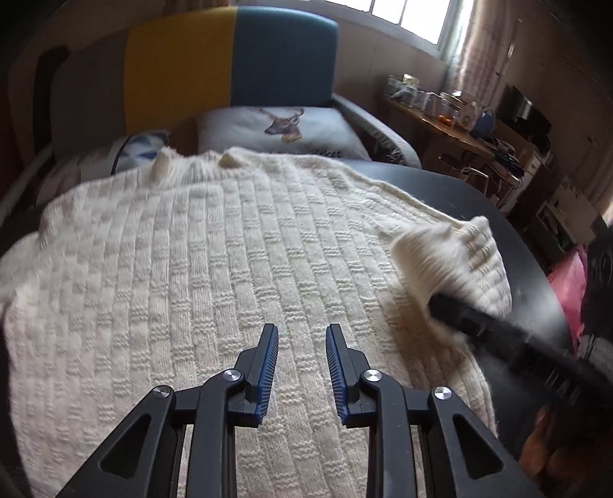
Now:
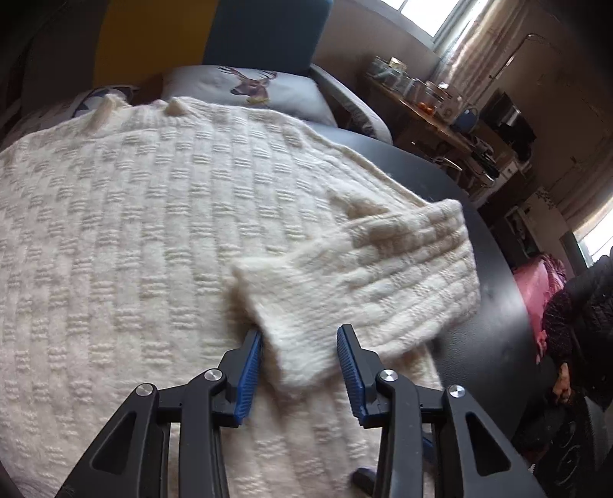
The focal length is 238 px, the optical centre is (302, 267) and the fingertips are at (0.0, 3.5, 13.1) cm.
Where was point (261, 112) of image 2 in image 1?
[305, 158]
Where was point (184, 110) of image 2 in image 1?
[238, 162]
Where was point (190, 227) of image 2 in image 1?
[272, 269]
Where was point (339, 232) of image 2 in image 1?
[389, 263]
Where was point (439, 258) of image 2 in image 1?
[474, 272]
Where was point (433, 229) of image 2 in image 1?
[464, 249]
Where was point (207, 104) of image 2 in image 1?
[257, 155]
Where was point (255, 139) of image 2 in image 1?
[307, 185]
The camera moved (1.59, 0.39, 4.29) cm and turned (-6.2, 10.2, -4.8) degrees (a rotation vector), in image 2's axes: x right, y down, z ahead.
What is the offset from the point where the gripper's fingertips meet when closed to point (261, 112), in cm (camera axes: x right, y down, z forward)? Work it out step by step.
Match in image 1: (305, 158)
Lens distortion: too large to triangulate
Estimated depth ≈ 24.0 cm
Right of the camera ≈ -4.9 cm
Down from the camera ≈ -18.8 cm
Offset = (right, down, depth) − fingertips = (-4.9, -18.8, 24.0) − (0.0, 3.5, 13.1) = (-4.9, -22.3, 10.9) cm
Would the fingertips close on that exact spot? no
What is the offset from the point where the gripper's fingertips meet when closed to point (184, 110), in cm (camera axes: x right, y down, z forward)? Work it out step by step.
Match in image 1: (238, 162)
Lens distortion: too large to triangulate
Estimated depth ≈ 19.6 cm
Right of the camera ≈ -13.0 cm
Down from the camera ≈ -17.4 cm
Offset = (right, down, depth) − fingertips = (-13.0, -17.4, 19.6) − (0.0, 3.5, 13.1) = (-13.0, -20.9, 6.5) cm
Would the fingertips close on that exact spot? no
